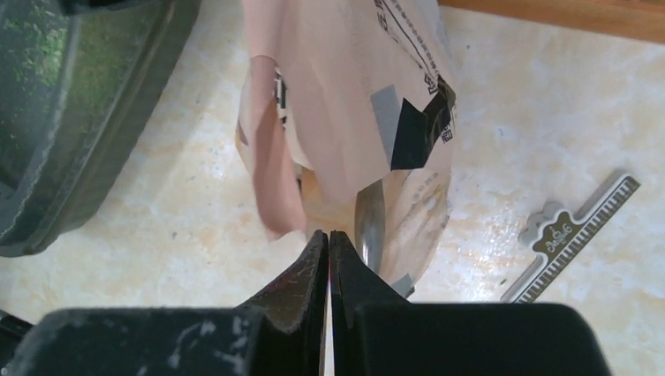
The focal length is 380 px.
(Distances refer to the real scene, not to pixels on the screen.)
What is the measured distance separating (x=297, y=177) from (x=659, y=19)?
29.4 cm

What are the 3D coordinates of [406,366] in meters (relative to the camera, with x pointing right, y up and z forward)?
(0.006, -0.015, 0.031)

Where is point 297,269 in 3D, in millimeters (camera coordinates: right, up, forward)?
(-9, -22, 101)

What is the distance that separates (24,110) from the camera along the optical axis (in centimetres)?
43.7

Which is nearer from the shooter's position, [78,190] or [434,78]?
[434,78]

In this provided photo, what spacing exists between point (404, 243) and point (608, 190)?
21.2 cm

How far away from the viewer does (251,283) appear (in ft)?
1.28

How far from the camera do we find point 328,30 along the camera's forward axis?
14.7 cm

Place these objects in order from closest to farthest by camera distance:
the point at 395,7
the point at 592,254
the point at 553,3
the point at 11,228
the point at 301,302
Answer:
the point at 301,302 → the point at 395,7 → the point at 553,3 → the point at 592,254 → the point at 11,228

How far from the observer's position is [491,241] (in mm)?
332

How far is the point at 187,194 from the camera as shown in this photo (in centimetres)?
40.0

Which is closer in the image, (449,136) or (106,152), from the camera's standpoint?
(449,136)

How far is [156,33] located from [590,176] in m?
0.39

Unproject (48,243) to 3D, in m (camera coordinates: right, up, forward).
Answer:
(-0.272, -0.053, 0.368)

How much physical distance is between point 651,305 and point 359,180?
310 mm

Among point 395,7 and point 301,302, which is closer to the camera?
point 301,302

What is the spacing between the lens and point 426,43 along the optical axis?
210mm

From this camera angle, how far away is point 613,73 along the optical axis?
302mm

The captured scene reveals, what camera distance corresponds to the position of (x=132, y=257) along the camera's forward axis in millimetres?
421

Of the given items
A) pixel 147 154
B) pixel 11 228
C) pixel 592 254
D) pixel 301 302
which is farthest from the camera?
pixel 147 154

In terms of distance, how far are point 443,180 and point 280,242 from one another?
21.1 centimetres

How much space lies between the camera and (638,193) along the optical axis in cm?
30.3

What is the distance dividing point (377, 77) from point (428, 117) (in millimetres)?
41
